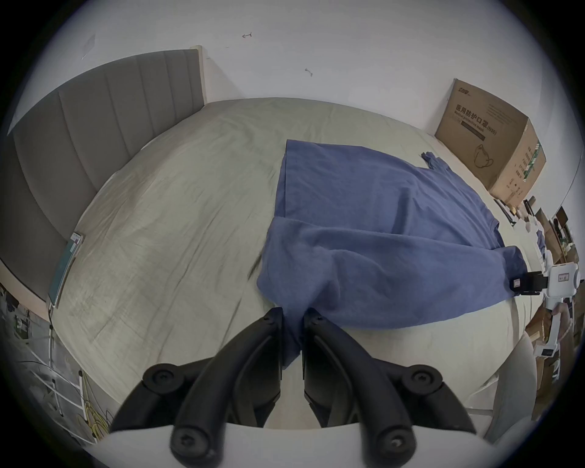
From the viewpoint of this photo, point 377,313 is 15 centimeters away.
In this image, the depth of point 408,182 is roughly 29 centimeters.
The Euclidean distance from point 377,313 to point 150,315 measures 24 centimeters.
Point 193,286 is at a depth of 16 centimeters.
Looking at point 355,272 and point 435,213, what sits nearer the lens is point 355,272.
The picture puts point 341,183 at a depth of 27 centimeters.
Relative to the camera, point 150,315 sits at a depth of 13 centimeters.
